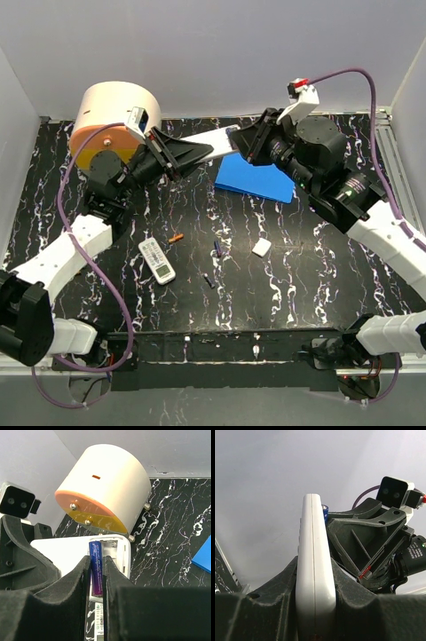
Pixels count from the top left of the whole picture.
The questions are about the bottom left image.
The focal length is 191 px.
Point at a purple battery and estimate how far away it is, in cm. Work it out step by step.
Pixel: (95, 564)
Edges: (95, 541), (98, 596)
Apparent size = √((98 − 95)² + (596 − 541)²) = 55 px
True size ≈ 4.1 cm
Depth = focal length × true size / apparent size = 191 × 4.1 / 55 = 14.2 cm
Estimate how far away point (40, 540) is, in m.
0.210
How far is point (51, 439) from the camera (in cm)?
76.8
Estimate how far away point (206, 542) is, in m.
0.475
